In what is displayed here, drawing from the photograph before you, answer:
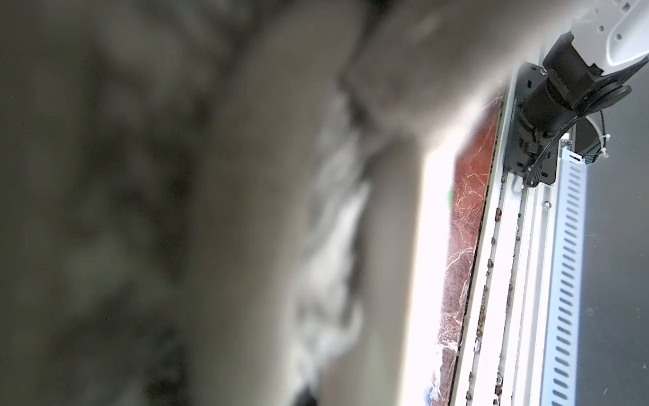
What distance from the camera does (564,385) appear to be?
0.37m

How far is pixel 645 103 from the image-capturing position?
52.2cm

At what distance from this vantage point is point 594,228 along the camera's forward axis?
17.34 inches

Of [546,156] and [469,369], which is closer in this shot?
[469,369]

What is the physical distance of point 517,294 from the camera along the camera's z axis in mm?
402

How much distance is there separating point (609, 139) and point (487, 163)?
21.5cm

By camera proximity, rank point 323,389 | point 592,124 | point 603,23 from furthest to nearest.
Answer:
1. point 592,124
2. point 603,23
3. point 323,389

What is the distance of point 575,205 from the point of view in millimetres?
448

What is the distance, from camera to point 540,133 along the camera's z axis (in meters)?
0.46

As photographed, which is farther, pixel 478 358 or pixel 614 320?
pixel 614 320

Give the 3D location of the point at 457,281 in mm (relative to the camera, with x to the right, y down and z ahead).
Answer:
(165, 89, 401)

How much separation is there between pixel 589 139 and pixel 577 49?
0.20 metres

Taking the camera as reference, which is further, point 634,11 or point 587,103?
point 587,103

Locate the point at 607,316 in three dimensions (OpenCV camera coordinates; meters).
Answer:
(0.350, 0.130, 0.404)

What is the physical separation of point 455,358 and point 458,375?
1.6 cm

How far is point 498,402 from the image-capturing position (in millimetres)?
363

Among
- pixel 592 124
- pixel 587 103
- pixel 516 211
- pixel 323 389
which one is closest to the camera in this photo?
pixel 323 389

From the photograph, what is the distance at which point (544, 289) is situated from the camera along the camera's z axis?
1.336 feet

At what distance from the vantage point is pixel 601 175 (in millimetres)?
468

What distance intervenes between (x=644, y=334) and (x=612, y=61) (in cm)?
31.2

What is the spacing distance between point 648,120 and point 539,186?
25.2 cm

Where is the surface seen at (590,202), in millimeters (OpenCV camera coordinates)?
(376, -3, 452)

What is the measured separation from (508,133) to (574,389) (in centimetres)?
31.1
